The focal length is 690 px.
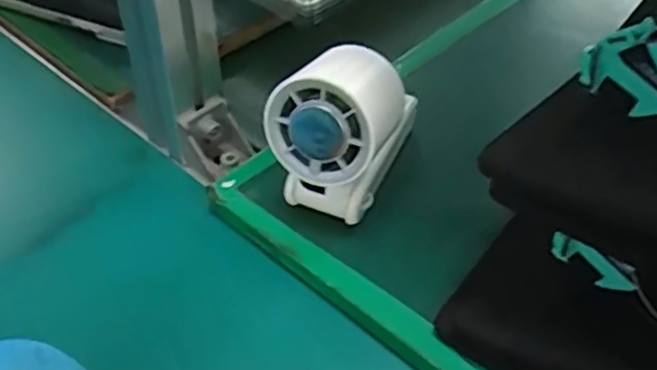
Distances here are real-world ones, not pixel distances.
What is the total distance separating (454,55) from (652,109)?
0.27 meters

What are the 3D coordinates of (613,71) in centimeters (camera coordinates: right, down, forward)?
(11.9, -4.7, 28.7)

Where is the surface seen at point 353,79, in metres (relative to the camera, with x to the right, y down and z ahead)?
(0.014, -0.057, 0.367)

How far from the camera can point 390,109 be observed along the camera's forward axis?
1.267ft

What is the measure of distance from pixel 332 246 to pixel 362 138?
82 millimetres

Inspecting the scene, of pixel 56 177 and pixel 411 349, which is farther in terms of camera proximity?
pixel 56 177

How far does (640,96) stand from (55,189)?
2.075ft

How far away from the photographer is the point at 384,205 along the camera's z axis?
42.2cm

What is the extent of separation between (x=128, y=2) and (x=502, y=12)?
294mm

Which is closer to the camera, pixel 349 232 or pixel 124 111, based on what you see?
pixel 349 232

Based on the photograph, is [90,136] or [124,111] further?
[90,136]

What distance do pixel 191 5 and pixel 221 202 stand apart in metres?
0.12

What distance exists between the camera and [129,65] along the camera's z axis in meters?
0.52

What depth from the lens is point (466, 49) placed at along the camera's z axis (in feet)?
1.79

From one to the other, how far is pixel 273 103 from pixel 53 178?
0.46m

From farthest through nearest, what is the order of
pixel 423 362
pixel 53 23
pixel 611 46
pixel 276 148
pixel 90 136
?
pixel 90 136 → pixel 53 23 → pixel 276 148 → pixel 423 362 → pixel 611 46

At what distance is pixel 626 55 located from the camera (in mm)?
277

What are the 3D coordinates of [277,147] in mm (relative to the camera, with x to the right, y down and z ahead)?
(-29, -21, 385)

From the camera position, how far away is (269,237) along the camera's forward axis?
0.39 metres

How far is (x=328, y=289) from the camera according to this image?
0.37 m

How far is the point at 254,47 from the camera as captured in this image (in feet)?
1.85

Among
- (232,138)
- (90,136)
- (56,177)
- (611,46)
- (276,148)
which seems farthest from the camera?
(56,177)

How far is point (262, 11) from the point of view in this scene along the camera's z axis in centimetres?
58.2
